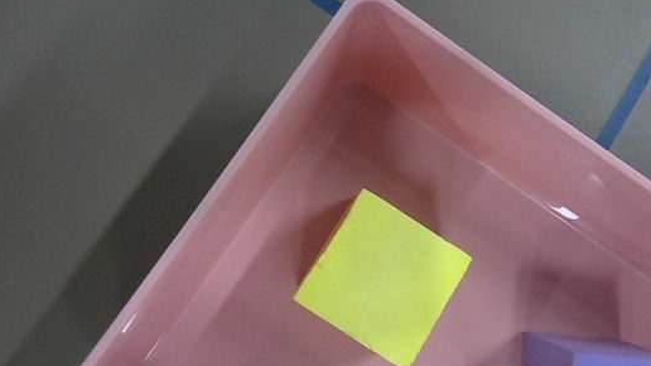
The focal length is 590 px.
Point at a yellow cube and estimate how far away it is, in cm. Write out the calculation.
Location: (384, 278)
Edges: (326, 242), (440, 316)
Size in pixels = sqrt((440 - 326)^2 + (316 - 242)^2) = 136 px
Real size: about 6.4 cm
Distance = focal length * real size / size in pixels = 590 * 6.4 / 136 = 27.8 cm
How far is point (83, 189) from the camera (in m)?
0.321
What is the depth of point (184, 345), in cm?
31.6
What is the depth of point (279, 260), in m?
0.327
